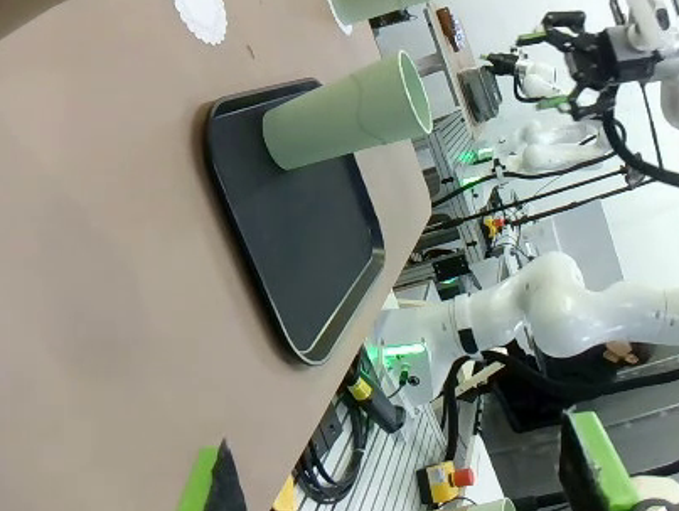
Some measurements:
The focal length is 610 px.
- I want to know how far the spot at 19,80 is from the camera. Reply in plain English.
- Maybe 31.7 cm.
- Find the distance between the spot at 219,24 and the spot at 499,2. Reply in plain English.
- roughly 298.9 cm
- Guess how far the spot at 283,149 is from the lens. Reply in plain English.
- Around 59.3 cm.
